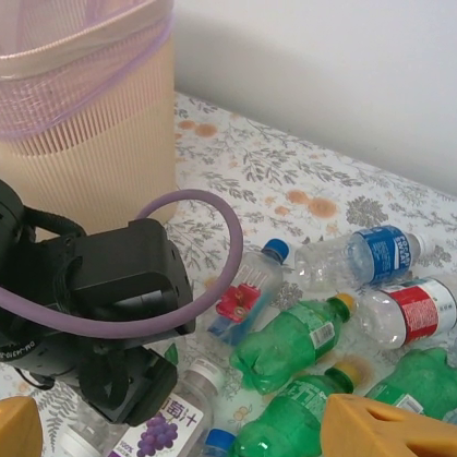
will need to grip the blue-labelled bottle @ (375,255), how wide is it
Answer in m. 0.062 meters
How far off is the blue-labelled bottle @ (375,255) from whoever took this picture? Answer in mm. 485 millimeters
